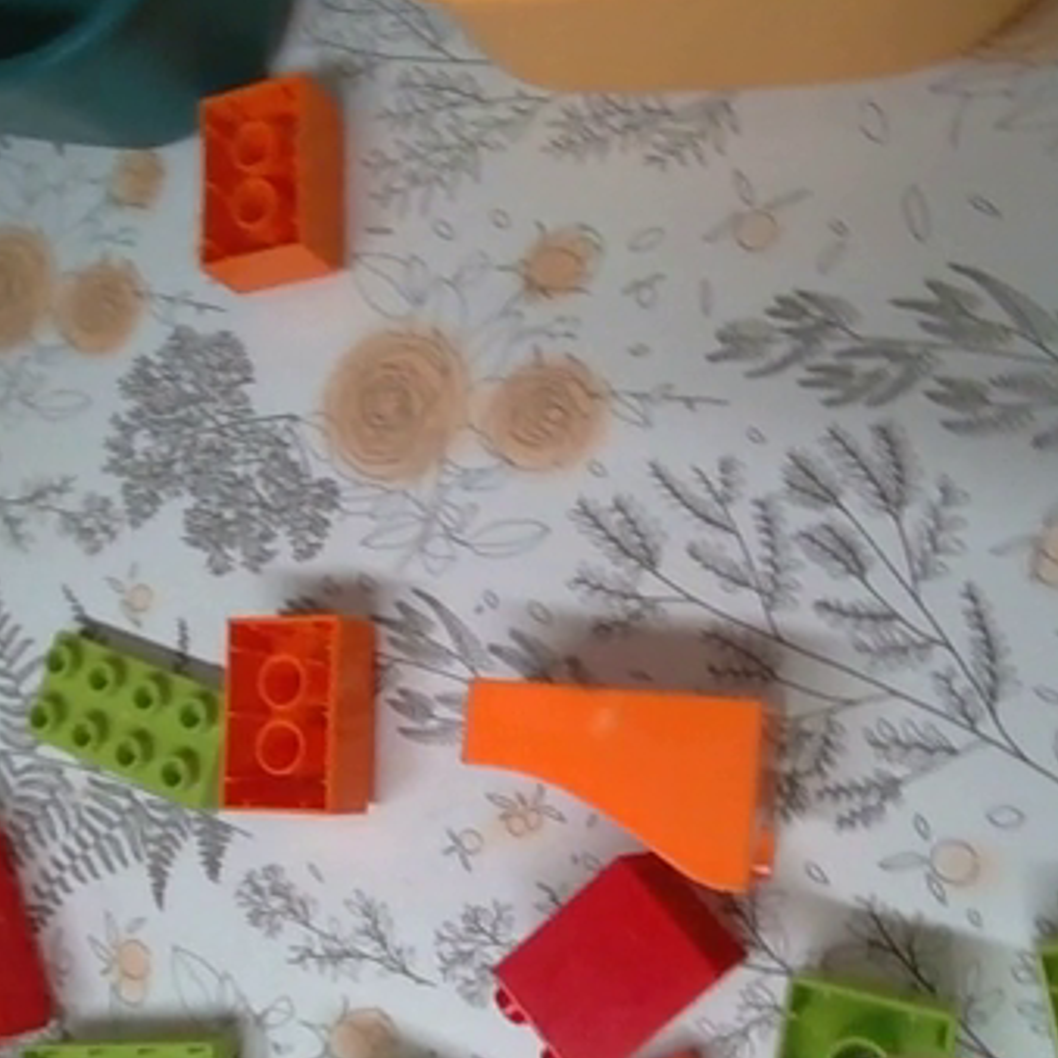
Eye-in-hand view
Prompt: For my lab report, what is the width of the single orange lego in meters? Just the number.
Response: 0.038

